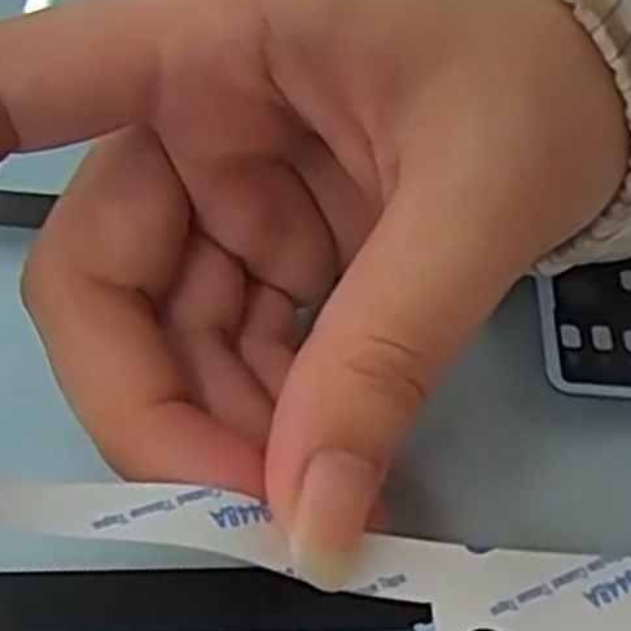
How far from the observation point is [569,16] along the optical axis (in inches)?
5.95

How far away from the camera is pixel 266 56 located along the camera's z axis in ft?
0.480

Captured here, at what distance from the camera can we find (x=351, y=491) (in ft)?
0.476

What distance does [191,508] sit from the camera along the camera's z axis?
5.61 inches

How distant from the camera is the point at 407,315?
145mm

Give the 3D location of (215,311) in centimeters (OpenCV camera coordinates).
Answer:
(-1.7, -0.1, 17.2)

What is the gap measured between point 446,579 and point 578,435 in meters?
0.047

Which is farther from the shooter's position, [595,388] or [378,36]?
[595,388]

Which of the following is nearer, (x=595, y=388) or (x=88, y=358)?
(x=88, y=358)

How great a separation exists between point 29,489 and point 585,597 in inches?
3.29

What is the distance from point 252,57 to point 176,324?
4.7 centimetres

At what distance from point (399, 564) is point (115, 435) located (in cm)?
4.6

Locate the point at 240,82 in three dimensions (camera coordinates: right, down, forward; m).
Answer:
(-0.011, -0.034, 0.148)

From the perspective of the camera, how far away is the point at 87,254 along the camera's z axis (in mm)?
159

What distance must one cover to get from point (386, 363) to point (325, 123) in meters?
0.038

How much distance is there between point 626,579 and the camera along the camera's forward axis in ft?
0.527

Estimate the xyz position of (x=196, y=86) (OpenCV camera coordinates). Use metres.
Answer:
(-0.017, -0.033, 0.147)

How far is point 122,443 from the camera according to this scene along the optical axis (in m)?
0.150

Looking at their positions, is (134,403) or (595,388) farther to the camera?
(595,388)

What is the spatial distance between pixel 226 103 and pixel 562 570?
88 millimetres

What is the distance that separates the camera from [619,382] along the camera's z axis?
190mm
